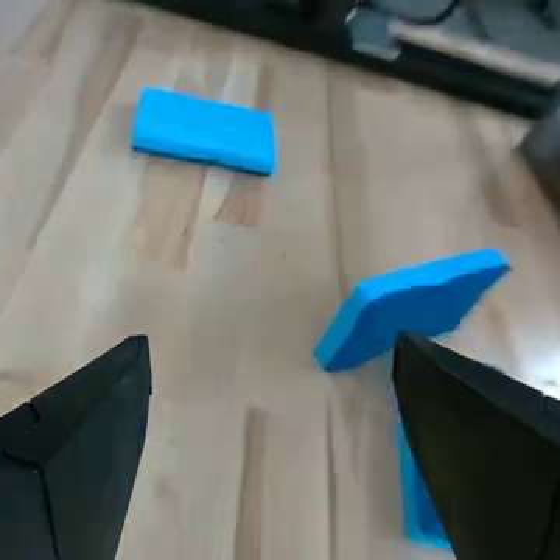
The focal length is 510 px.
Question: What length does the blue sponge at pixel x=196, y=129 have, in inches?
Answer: 4.1

